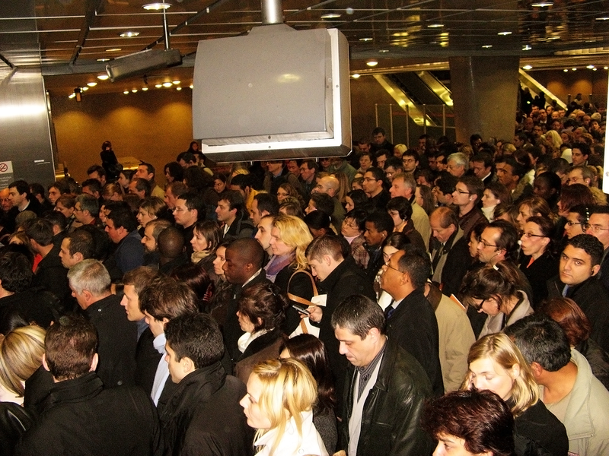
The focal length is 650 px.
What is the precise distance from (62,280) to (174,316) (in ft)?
7.06

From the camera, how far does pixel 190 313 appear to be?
10.4 feet

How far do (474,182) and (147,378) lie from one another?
3648mm

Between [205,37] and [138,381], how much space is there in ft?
15.0

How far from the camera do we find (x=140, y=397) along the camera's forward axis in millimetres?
2873

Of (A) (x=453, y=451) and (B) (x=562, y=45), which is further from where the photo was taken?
(B) (x=562, y=45)

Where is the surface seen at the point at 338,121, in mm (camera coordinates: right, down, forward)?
(139, -438, 2668)

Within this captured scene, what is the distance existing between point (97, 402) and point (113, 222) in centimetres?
369

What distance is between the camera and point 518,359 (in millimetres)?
2768

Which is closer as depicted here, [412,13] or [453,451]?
[453,451]

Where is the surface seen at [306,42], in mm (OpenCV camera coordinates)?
(8, -742, 2596)

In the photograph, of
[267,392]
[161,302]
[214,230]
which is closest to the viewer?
[267,392]

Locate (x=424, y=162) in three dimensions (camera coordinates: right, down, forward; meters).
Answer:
(2.11, -1.16, 11.43)

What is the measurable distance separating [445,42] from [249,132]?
8883 mm

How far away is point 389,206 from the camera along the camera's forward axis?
19.2 feet

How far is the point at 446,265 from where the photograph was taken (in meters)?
5.36

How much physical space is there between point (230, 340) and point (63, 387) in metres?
1.51

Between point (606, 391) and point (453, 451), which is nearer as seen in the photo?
point (453, 451)

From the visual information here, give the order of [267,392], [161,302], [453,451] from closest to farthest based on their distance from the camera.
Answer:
[453,451] → [267,392] → [161,302]

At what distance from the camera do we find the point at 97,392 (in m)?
2.79

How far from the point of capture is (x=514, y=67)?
14508 millimetres

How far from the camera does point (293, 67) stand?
259 centimetres

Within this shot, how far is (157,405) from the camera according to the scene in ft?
10.9
